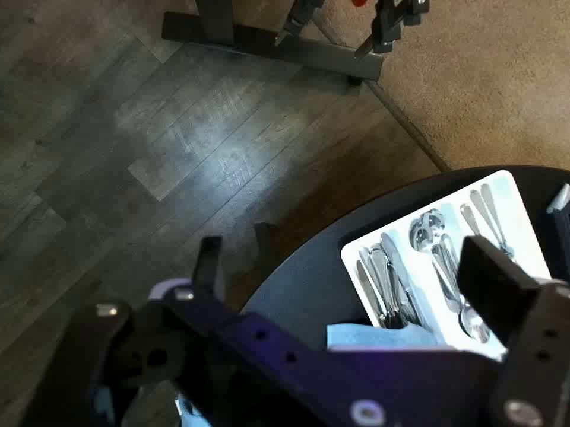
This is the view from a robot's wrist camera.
Am I right that the floor at (29, 267) is closer to the camera than the desk at (291, 290), or not? no
Compare the depth of the surface at (314, 194) and the cutlery tray at (516, 213). Which is farther? surface at (314, 194)
camera to the surface at (20, 277) distance pls
In m, please. 1.22
If you measured straight from the surface at (117, 56) to the surface at (5, 224) with a ruler, what would you get? In m, please. 0.57
Tell me how far it is between the floor at (29, 267) and the cutlery tray at (516, 213). In m, please. 1.23
What's the camera's distance to the surface at (346, 137)? In m, please. 1.24
How far is the surface at (495, 41) from where the picture was taken? In m, please. 1.21
